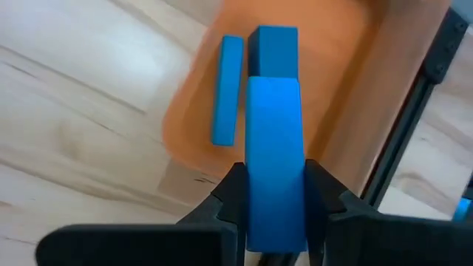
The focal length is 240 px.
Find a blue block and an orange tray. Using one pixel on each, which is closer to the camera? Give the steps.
Blue block: pixel (275, 162), depth ≈ 9.9 cm
Orange tray: pixel (365, 38), depth ≈ 21.3 cm
Compare the depths: 9.9 < 21.3
Closer: blue block
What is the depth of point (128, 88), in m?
0.173
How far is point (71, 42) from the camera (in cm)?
16.2
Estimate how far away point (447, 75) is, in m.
0.240
